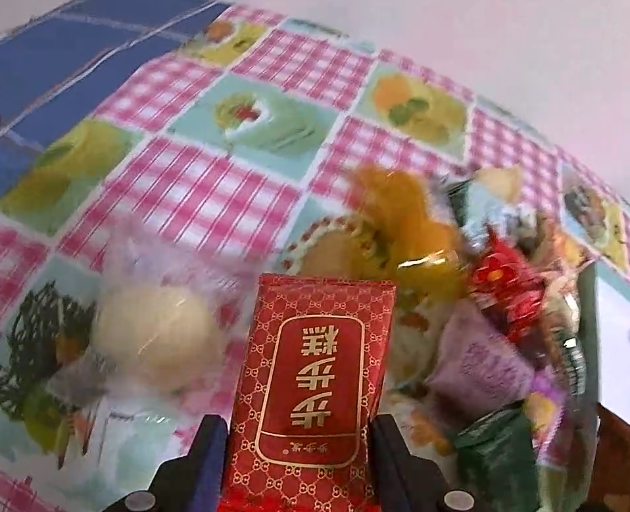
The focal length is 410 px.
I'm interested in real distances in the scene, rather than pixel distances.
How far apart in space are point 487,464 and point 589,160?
1.540 feet

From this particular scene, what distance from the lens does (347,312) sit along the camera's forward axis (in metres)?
0.13

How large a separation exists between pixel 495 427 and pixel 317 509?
4.43 inches

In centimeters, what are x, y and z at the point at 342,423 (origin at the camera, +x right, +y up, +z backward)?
(0.9, -4.9, -11.2)

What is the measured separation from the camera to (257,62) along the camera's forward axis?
379 millimetres

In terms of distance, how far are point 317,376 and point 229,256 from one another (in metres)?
0.13

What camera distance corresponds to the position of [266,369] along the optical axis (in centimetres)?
12.2

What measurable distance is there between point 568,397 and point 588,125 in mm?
388

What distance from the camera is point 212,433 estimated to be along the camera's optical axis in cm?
9.7

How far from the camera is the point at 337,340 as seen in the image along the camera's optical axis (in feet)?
0.41

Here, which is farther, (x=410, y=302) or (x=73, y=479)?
(x=410, y=302)

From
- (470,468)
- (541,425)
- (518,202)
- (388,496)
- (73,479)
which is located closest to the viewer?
(388,496)

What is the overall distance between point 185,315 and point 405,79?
1.199ft

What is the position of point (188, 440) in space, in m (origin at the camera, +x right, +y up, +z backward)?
(-0.060, -0.085, -0.168)

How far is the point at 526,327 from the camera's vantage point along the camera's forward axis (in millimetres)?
226

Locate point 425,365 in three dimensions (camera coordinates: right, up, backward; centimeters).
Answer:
(6.6, -6.3, -22.6)

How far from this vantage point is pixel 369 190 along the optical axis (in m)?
0.30

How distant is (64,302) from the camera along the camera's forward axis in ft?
0.62

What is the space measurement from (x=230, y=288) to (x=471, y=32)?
41.6 cm

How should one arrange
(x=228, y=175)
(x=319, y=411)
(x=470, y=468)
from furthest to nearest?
1. (x=228, y=175)
2. (x=470, y=468)
3. (x=319, y=411)

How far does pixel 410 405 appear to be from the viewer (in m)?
0.21

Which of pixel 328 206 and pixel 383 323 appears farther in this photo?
pixel 328 206

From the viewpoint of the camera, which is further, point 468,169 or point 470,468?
point 468,169
